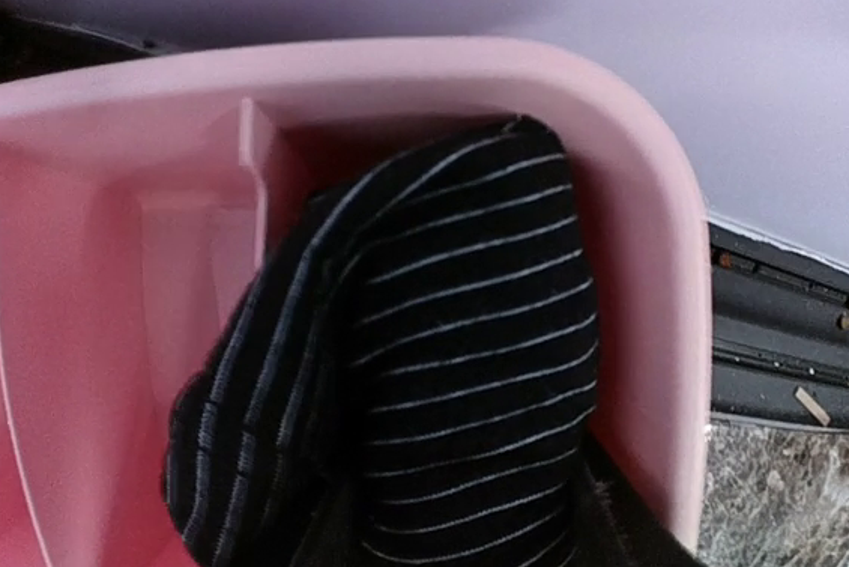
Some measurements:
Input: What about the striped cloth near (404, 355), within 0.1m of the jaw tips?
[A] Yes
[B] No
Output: A
